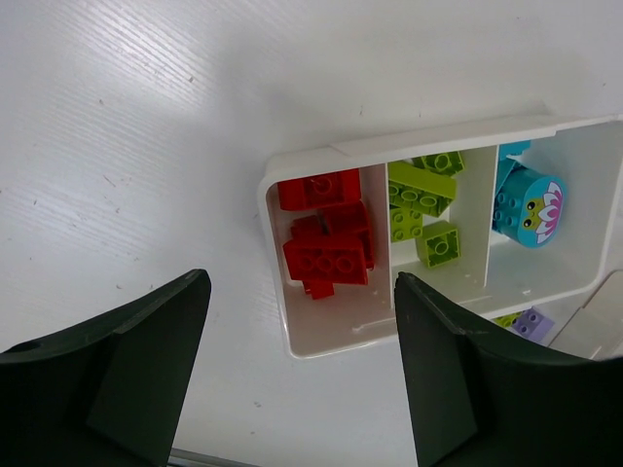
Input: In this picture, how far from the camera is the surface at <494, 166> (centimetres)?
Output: about 28.1 cm
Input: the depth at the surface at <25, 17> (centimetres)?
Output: about 24.2 cm
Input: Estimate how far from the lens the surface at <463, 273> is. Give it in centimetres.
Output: about 34.5 cm
